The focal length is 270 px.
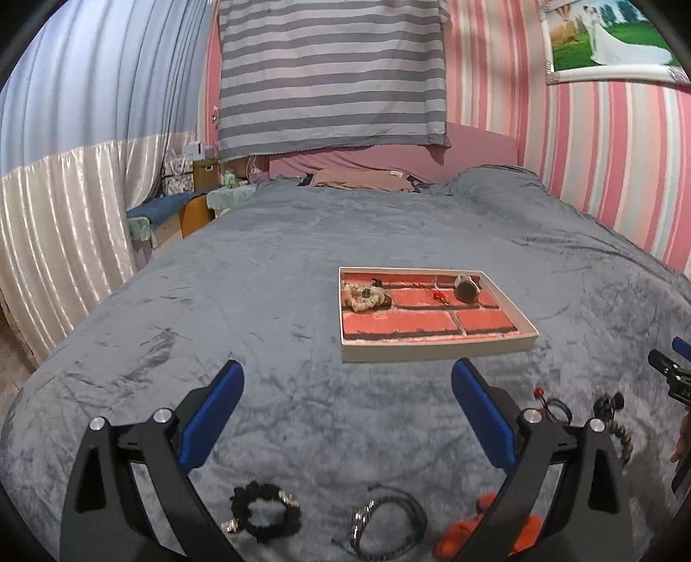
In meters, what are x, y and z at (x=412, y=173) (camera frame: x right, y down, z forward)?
(0.488, -0.815, 1.817)

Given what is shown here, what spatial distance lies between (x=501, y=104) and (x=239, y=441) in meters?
2.589

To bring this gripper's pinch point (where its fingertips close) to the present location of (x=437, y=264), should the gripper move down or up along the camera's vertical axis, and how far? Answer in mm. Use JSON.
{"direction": "up", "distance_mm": 85}

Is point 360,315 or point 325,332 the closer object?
point 325,332

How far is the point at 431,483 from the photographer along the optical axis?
201 mm

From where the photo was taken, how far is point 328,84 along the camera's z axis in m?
1.520

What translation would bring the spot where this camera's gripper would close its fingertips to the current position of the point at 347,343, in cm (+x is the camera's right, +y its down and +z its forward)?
(0.1, 4.3, 21.1)

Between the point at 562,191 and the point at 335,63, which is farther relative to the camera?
the point at 335,63

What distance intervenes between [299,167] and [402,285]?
1.621 metres

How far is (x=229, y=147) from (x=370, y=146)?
3.597ft

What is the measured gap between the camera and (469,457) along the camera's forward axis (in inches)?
8.76

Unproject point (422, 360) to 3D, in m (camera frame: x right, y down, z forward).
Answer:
(0.108, 0.109, 0.358)

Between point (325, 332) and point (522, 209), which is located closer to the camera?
point (325, 332)

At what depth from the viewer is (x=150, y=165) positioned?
141.6cm

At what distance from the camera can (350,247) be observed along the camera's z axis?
73.7 centimetres

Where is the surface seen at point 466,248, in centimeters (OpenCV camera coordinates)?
(37.6, -11.0, 77.7)

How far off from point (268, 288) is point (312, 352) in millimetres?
205

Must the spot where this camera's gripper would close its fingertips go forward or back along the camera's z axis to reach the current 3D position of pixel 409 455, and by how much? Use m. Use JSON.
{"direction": "forward", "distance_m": 0.102}

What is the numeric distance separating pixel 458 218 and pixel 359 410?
104.3cm

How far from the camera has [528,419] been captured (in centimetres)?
6.1

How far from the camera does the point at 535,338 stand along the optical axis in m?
0.358

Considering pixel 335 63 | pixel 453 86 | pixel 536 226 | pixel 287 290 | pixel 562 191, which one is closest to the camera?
pixel 287 290

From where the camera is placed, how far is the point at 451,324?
0.439 meters

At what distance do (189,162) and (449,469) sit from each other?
2.250 meters

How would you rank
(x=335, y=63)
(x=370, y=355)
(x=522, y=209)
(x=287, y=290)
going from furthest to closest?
1. (x=335, y=63)
2. (x=522, y=209)
3. (x=287, y=290)
4. (x=370, y=355)

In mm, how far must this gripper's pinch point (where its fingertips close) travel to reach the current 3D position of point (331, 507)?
181

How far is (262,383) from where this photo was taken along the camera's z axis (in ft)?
1.032
